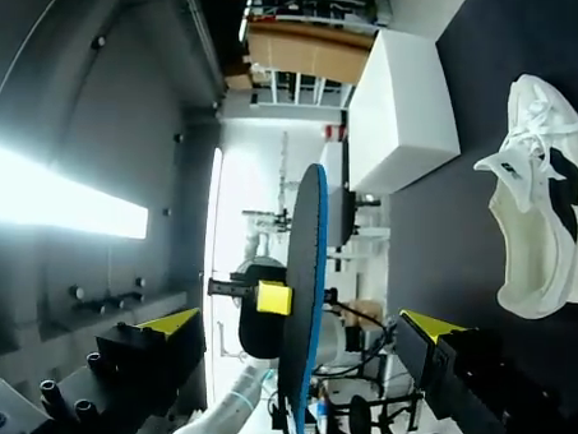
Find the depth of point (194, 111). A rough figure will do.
492 cm

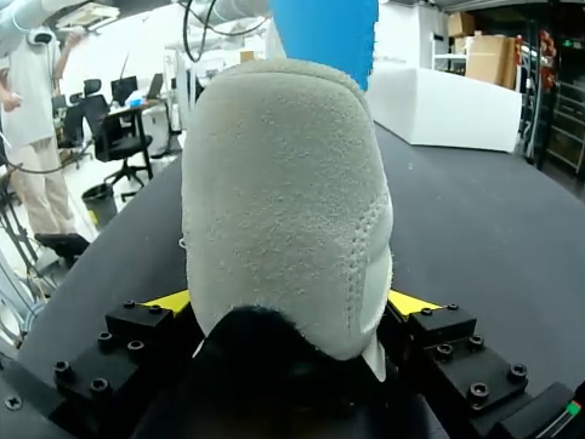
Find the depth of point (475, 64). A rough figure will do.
232 cm

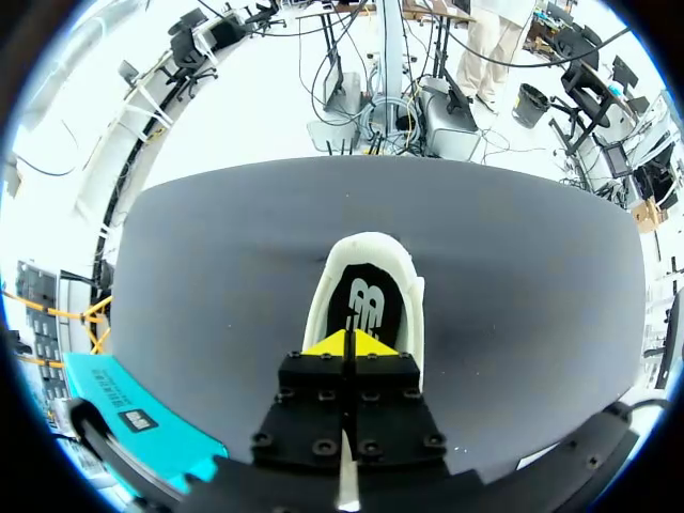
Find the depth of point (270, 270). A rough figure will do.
24 cm

